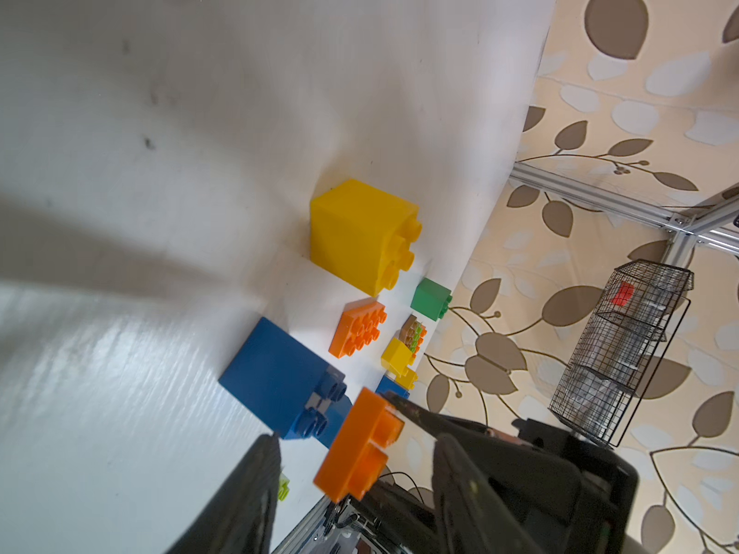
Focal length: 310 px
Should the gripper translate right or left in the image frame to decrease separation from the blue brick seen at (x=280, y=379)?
left
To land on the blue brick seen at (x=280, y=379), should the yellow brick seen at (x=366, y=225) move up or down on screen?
down
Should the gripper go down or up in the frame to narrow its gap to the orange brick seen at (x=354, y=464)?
down
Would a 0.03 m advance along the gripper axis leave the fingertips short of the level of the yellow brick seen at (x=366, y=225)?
yes
